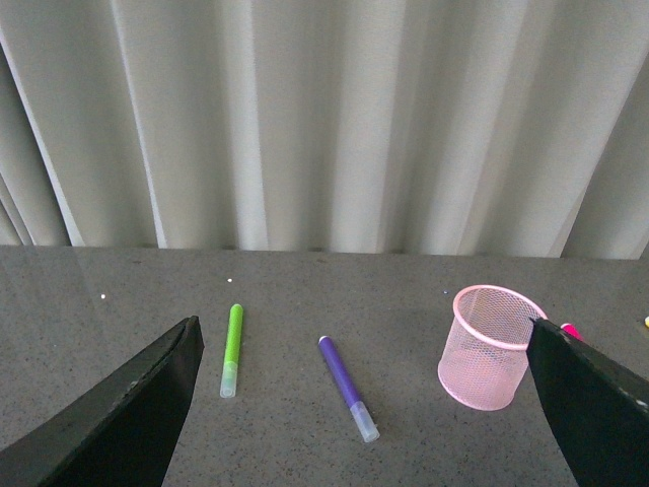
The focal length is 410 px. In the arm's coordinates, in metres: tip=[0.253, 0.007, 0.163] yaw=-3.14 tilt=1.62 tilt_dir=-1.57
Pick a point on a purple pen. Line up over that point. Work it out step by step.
Purple pen: pixel (366, 425)
Going straight down, the gripper lands: below the image
Gap right in the image ≈ 0.039 m
Gap up in the image ≈ 0.183 m
Image right, in the arm's axes = (cos(yaw), sin(yaw)) = (cos(-3.14), sin(-3.14)) = (-1.000, -0.002)
Image up, in the arm's axes = (-sin(yaw), cos(yaw)) = (0.002, -1.000)
Move = gap right × image right + gap up × image up = 0.039 × (-1.000, -0.002) + 0.183 × (0.002, -1.000) = (-0.039, -0.183) m
Goal = tip + move = (0.253, 0.007) + (-0.039, -0.183) = (0.214, -0.176) m
Distance to move = √((-0.039)² + (-0.183)²) = 0.187 m
Lined up before the move (within 0.02 m)? 0.187 ≥ 0.02, so no
